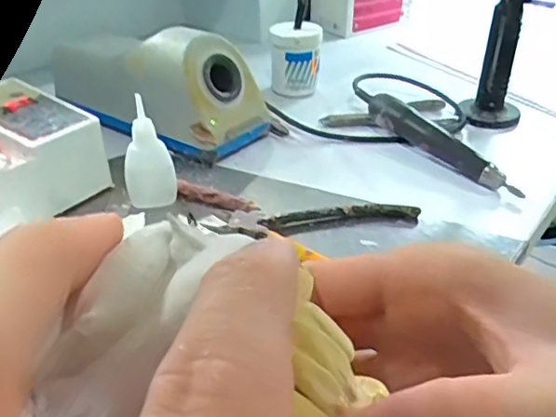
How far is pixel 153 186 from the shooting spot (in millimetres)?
421

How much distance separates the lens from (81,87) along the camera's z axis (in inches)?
22.13

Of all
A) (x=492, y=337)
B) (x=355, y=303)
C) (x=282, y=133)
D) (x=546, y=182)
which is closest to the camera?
(x=492, y=337)

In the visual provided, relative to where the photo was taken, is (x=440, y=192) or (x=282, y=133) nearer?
(x=440, y=192)

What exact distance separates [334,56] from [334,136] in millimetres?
375

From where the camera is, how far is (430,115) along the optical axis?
59.8cm

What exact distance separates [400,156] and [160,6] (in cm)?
49.1

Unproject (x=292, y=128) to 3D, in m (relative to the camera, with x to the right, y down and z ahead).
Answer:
(0.014, -0.076, 0.539)

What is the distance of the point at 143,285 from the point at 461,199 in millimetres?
396

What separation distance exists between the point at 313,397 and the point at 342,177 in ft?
1.27

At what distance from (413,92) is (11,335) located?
0.60 metres

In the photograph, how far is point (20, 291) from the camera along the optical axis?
2.91 inches

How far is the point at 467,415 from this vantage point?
95 mm

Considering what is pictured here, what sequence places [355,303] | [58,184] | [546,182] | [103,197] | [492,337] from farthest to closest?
[546,182] > [103,197] > [58,184] > [355,303] > [492,337]

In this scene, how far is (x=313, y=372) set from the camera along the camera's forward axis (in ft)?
0.33

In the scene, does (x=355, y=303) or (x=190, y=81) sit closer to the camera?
(x=355, y=303)

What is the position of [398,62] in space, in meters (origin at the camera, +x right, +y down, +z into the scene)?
(0.168, -0.204, 0.790)

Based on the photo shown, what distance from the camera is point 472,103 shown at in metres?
0.57

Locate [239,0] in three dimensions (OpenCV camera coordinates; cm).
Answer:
(-5.4, -29.3, 79.6)

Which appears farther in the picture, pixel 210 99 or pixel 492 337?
pixel 210 99

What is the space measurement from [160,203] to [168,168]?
1.12 inches

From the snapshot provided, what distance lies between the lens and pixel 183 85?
0.47m

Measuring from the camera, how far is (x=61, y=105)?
1.415ft
